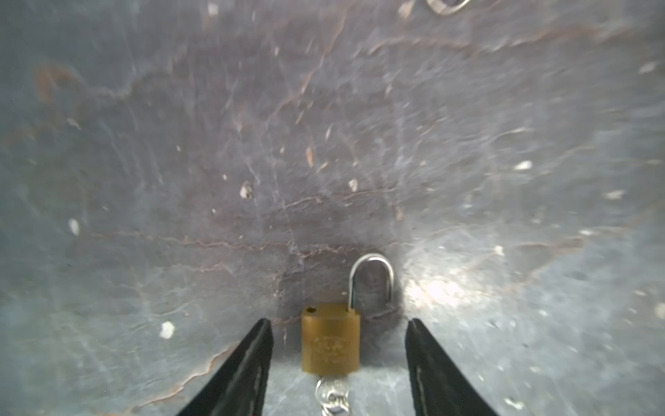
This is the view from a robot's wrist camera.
**Question:** Distance of the brass padlock seen at (329, 339) from the lens?
A) 17 centimetres
B) 10 centimetres
C) 30 centimetres
D) 54 centimetres
**Answer:** B

**Question:** What distance separates the spot at pixel (302, 33) from the camera?
A) 16 centimetres
B) 9 centimetres
**Answer:** B

**Question:** how far away is the spot at pixel (284, 176) from the camera in this shot
A) 10 centimetres
B) 7 centimetres
C) 5 centimetres
**Answer:** A

**Question:** The spot at pixel (570, 52): more than 5 centimetres from the lens or not?
A) Yes
B) No
**Answer:** A

**Question:** In the actual world, the spot at pixel (570, 52) is how far from the spot at pixel (346, 343)?
A) 14 centimetres
B) 51 centimetres
C) 98 centimetres
D) 27 centimetres
**Answer:** A

